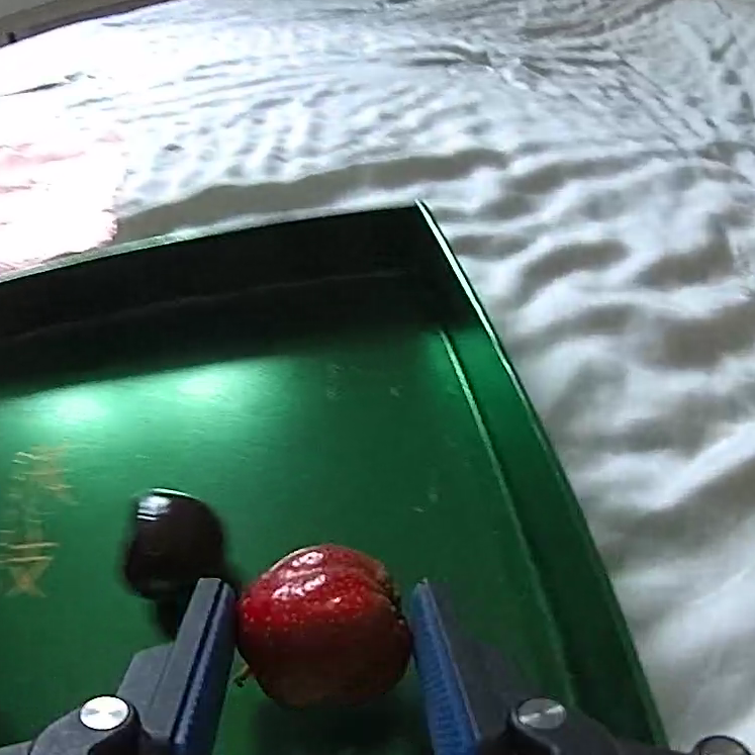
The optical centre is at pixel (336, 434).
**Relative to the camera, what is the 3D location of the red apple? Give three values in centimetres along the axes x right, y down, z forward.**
(0.1, 3.5, 10.9)

